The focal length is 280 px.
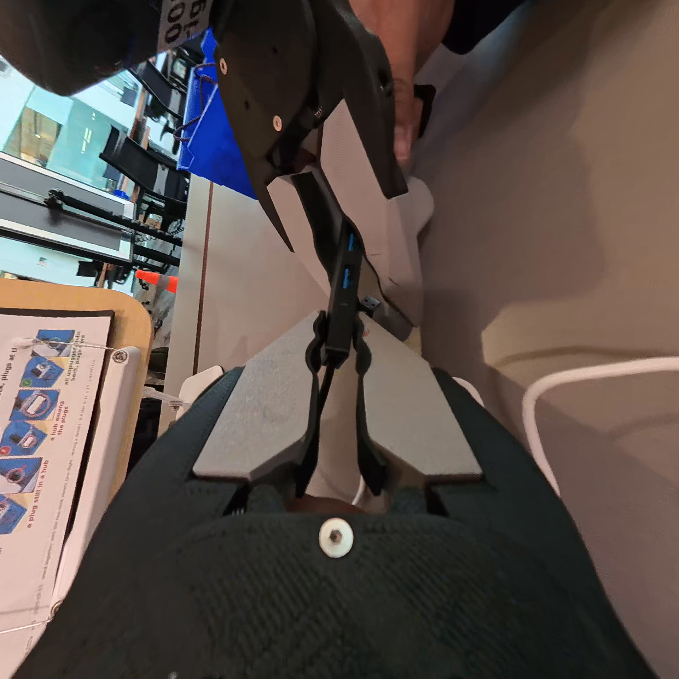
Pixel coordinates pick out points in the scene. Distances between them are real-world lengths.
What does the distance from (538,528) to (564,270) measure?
12.3 cm

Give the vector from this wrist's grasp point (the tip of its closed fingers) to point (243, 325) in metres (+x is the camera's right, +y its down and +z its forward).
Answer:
(-0.123, -0.003, 0.214)

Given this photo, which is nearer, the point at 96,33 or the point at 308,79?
the point at 96,33

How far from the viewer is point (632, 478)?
10.5 centimetres

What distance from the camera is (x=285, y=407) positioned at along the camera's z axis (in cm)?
8.0

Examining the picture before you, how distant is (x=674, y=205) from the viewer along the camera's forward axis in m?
0.111

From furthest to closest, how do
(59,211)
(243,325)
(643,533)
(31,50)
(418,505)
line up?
(59,211) > (243,325) > (643,533) > (31,50) > (418,505)

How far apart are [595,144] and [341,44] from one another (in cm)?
12.4

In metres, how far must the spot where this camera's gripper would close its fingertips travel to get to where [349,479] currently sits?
0.121

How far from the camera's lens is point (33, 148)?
483.1 cm

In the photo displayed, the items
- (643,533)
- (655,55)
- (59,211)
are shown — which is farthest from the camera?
(59,211)

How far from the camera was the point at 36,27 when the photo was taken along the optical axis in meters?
0.073

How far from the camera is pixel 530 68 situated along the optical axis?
0.533ft

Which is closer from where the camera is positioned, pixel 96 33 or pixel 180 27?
pixel 96 33

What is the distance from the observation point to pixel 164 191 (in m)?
2.560

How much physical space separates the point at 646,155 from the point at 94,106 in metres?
7.685

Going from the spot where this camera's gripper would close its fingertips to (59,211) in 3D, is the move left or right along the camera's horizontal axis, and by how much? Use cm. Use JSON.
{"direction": "left", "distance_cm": 66.9}

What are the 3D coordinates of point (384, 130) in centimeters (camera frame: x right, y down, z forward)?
(1.7, -7.7, 10.5)

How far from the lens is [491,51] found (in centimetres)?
18.3

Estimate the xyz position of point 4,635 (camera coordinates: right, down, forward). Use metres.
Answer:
(-0.243, 0.214, 0.206)

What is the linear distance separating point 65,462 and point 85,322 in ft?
0.416

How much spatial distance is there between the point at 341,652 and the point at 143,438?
1.776 m

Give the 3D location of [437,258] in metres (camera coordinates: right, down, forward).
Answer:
(0.063, -0.052, 0.182)

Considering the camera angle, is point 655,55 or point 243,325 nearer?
point 655,55

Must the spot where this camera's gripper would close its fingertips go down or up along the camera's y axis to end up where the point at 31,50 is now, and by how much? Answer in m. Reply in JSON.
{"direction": "up", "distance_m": 0.065}

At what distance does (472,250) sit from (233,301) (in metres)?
0.329

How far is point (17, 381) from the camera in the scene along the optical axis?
0.253m
